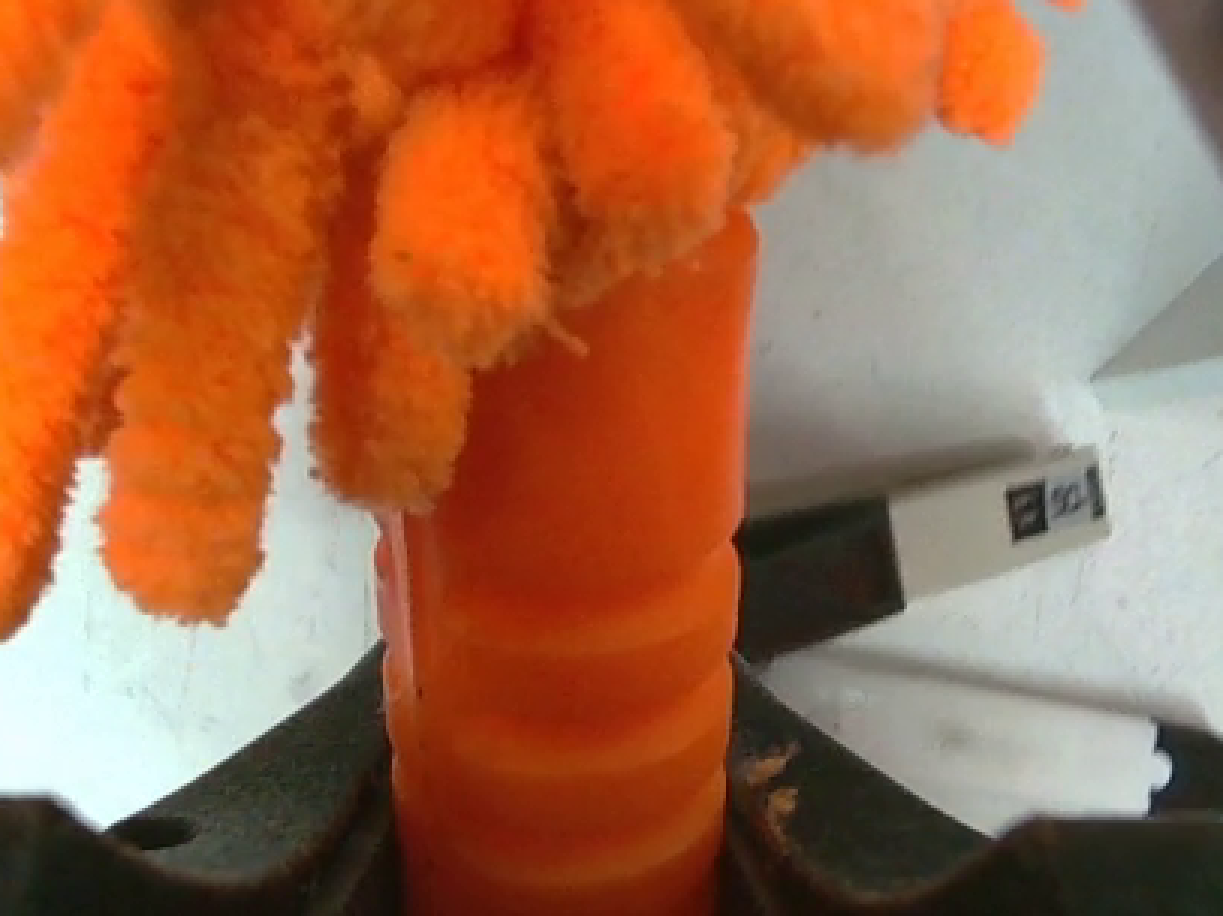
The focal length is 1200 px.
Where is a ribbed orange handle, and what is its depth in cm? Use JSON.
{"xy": [558, 607], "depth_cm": 7.6}
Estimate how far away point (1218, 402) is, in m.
0.359
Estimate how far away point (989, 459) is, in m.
0.328
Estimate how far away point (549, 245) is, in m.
0.060
